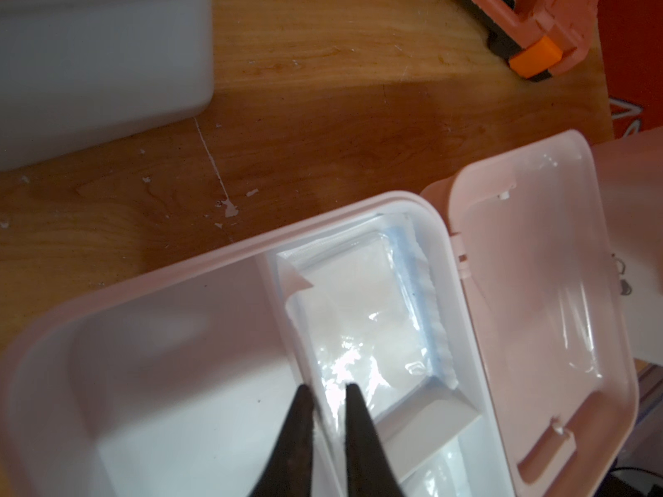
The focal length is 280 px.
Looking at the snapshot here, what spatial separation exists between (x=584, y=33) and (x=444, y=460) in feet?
1.296

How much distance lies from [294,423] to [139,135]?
204 millimetres

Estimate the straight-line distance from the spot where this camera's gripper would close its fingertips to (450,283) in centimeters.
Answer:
7.1

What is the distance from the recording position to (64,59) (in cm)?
10.0

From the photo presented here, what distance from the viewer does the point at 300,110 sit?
0.755 feet

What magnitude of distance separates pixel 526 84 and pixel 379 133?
21.9 cm

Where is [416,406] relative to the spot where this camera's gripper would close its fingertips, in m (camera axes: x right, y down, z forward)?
(0.043, 0.026, 0.045)

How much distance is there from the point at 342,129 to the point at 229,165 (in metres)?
0.102

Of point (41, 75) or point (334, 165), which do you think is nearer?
point (41, 75)

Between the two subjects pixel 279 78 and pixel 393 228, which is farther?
pixel 279 78

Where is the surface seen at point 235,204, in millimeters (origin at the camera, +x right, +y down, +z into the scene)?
(-73, -32, 213)

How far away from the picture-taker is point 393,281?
0.443 feet

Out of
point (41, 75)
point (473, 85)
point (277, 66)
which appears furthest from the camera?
point (473, 85)

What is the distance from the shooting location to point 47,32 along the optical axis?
0.087 metres

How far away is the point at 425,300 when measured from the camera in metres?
0.138

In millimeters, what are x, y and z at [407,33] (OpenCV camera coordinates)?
(74, -198, 268)

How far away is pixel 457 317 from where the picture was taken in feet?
0.432

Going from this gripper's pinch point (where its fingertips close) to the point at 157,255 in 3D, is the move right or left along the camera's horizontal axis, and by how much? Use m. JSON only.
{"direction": "left", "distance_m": 0.121}

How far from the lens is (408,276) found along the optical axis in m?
0.138

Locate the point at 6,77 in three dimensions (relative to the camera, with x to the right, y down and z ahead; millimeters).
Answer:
(-116, -57, 97)

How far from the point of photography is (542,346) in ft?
0.628

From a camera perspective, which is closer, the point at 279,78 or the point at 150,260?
the point at 150,260

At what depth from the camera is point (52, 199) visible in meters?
0.173

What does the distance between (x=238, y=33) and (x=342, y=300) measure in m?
0.213

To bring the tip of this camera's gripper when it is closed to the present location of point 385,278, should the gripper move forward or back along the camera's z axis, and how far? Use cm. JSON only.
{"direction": "forward", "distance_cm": 3.7}

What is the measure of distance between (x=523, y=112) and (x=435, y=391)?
0.336 metres

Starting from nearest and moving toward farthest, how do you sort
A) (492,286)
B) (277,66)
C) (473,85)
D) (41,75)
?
1. (41,75)
2. (492,286)
3. (277,66)
4. (473,85)
